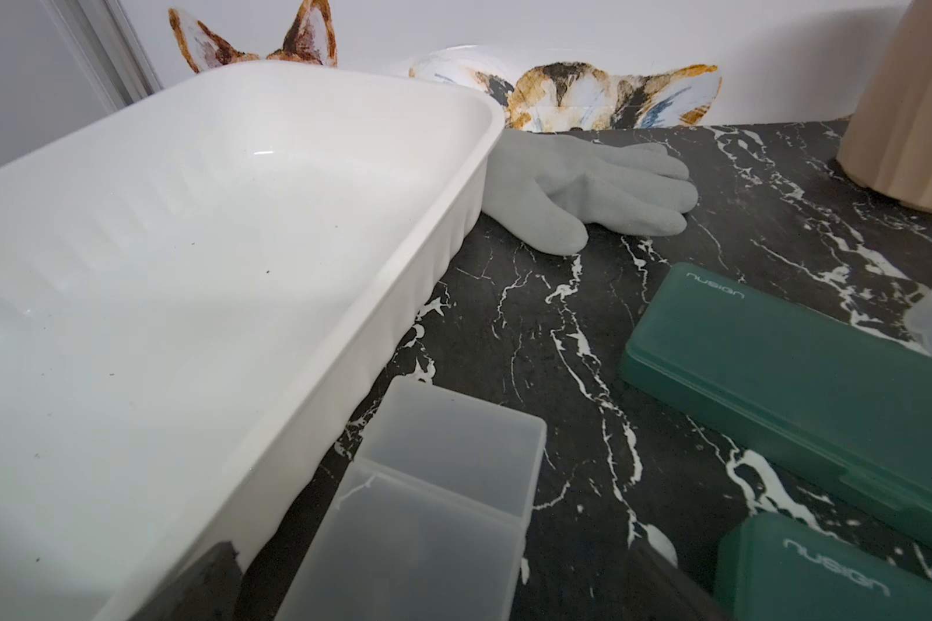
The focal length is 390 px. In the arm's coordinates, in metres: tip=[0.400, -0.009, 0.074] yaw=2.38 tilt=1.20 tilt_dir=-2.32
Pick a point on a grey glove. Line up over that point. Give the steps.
Grey glove: pixel (560, 183)
Where the gripper would land: (440, 611)
Offset right in the image ~ 0.089 m
Offset up in the image ~ 0.231 m
Image right, in the arm's axes = (cos(yaw), sin(yaw)) = (cos(2.38), sin(2.38)) = (-0.724, 0.690)
Image up, in the arm's axes = (-sin(yaw), cos(yaw)) = (-0.690, -0.724)
Move = offset right * image right + offset up * image up = 0.089 * (-0.724, 0.690) + 0.231 * (-0.690, -0.724) = (-0.224, -0.106) m
Goal = tip + move = (0.400, -0.009) + (-0.224, -0.106) = (0.176, -0.115) m
Length of the move = sqrt((-0.224)**2 + (-0.106)**2) = 0.248 m
Lined up already (within 0.02 m)? 0.248 >= 0.02, so no
